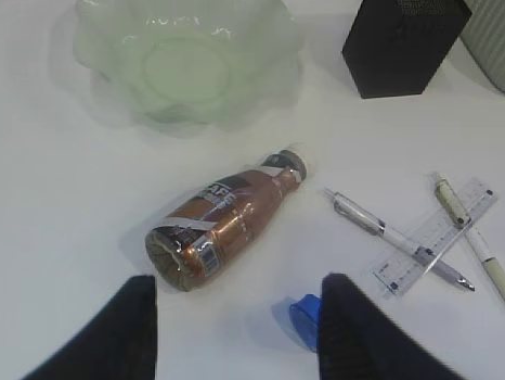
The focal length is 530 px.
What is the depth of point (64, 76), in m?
0.522
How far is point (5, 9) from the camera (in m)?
0.561
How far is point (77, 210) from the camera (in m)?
0.445
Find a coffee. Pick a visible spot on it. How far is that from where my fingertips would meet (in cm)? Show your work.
Where the fingertips would meet: at (239, 313), depth ≈ 12.0 cm
Coffee: at (227, 216), depth ≈ 39.6 cm
Forward = object depth - fingertip depth = 39.6 - 12.0 = 27.6 cm
Right of the fingertips ≈ -0.4 cm
Down from the fingertips ≈ 0.1 cm
Distance = sqrt(forward^2 + right^2 + down^2) = sqrt(27.6^2 + (-0.4)^2 + 0.1^2) = 27.6 cm
